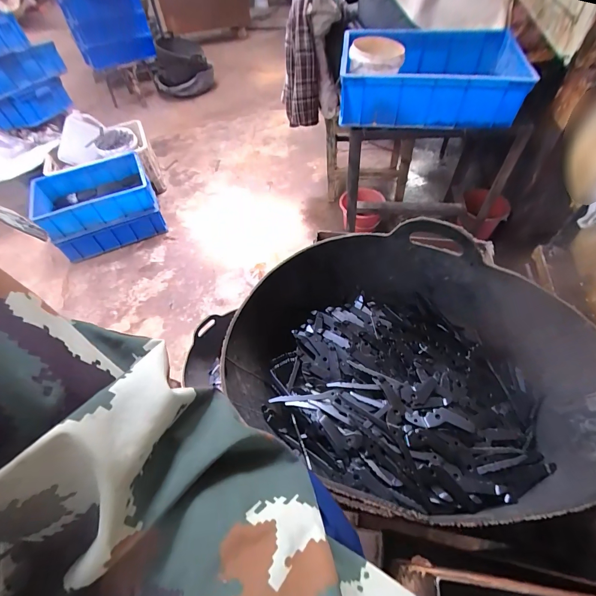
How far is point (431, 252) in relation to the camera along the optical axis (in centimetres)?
49.9

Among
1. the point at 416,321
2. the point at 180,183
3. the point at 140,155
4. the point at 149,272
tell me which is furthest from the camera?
the point at 180,183

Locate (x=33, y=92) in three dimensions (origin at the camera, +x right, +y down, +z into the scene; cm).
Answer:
(-155.6, -120.6, 194.5)

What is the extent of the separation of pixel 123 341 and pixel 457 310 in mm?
485

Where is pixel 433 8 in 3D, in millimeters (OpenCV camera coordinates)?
(440, -938, 1073)

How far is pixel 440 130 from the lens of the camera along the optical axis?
100.9 cm

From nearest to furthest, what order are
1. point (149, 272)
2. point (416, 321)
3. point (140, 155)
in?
point (416, 321)
point (149, 272)
point (140, 155)

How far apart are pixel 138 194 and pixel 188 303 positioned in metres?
0.662

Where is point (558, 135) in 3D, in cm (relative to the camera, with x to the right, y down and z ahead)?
(92.9, -57.9, 118.0)

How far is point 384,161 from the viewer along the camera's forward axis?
200.3 centimetres

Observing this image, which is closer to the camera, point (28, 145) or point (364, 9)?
point (364, 9)

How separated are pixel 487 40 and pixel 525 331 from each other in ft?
3.496

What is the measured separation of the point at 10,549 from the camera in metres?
0.254

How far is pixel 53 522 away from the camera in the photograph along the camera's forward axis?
0.160 m

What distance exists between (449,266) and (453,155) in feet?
5.969

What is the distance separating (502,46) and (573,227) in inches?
32.58

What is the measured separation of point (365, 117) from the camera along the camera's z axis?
1.009 m

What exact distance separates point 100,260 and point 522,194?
6.696 ft

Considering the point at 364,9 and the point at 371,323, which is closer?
the point at 371,323

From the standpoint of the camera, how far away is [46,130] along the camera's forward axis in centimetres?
204.2

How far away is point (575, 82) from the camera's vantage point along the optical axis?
1.034 meters

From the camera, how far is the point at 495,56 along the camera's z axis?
1076mm

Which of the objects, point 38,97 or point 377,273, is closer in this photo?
point 377,273
